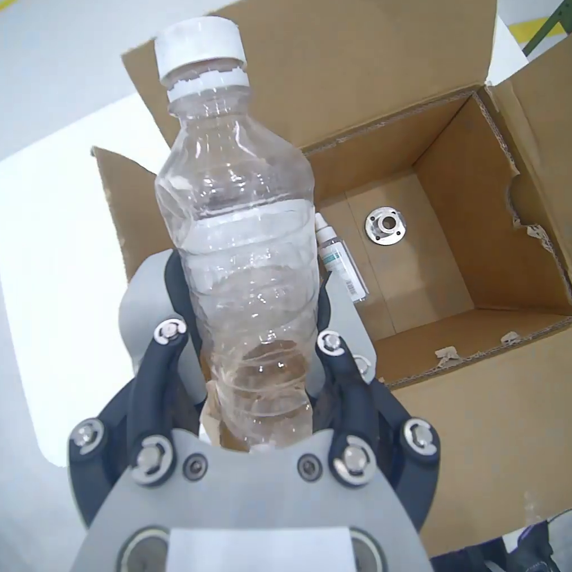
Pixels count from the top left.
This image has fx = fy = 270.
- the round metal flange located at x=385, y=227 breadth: 5.9 centimetres
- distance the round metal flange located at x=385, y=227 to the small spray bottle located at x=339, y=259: 8.5 centimetres
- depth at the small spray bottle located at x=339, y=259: 38.2 centimetres
